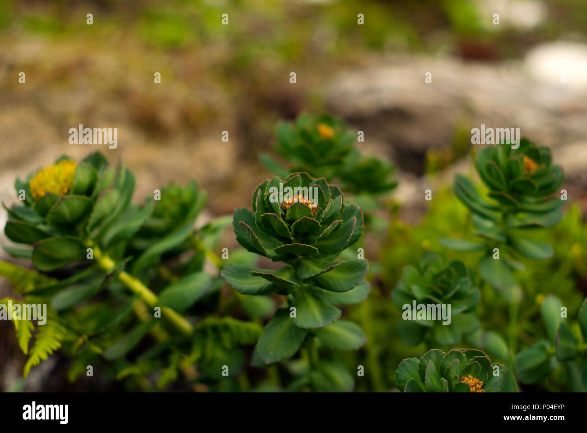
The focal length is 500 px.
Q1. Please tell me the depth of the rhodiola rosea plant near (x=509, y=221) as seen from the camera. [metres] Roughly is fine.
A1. The range from the camera to the rhodiola rosea plant near (x=509, y=221) is 0.39 metres.

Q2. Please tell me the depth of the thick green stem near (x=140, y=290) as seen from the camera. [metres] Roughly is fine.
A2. The range from the camera to the thick green stem near (x=140, y=290) is 0.38 metres.

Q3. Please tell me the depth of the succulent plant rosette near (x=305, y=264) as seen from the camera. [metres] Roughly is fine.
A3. The range from the camera to the succulent plant rosette near (x=305, y=264) is 0.32 metres.

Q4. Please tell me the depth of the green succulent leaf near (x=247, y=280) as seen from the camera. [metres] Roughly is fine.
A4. The range from the camera to the green succulent leaf near (x=247, y=280) is 0.32 metres.

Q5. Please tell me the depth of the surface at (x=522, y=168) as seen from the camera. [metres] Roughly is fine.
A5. The range from the camera to the surface at (x=522, y=168) is 0.36 metres.

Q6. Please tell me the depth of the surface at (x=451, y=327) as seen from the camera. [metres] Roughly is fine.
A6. The range from the camera to the surface at (x=451, y=327) is 0.36 metres.

